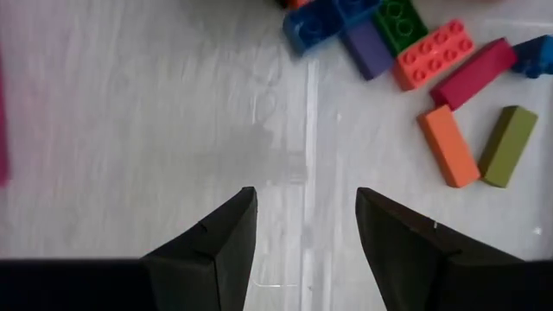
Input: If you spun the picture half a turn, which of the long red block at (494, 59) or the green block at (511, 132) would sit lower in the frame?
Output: the long red block
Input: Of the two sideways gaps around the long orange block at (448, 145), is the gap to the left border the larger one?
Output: yes
